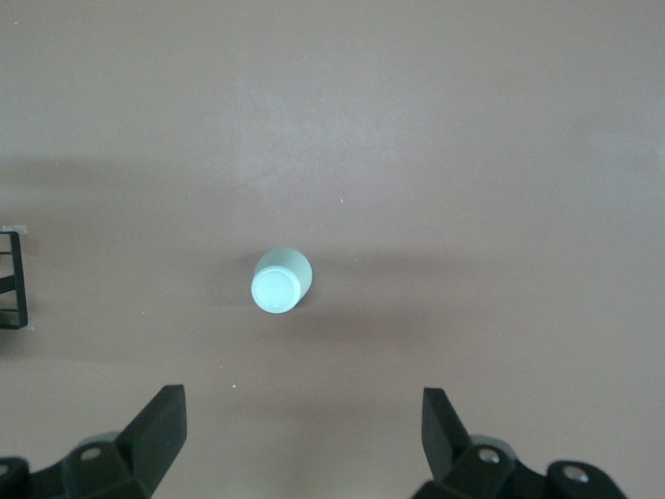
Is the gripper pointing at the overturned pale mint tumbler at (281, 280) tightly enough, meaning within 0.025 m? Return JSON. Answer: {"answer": false}
